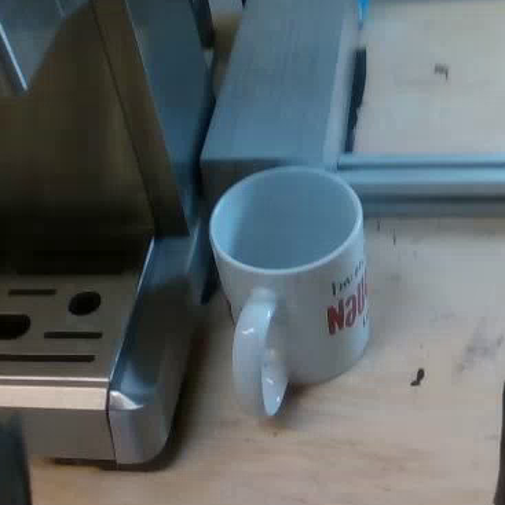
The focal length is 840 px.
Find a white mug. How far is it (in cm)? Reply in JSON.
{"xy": [293, 275], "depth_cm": 42.1}
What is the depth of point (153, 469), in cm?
46.2
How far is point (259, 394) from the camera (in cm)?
42.6
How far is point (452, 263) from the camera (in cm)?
53.1
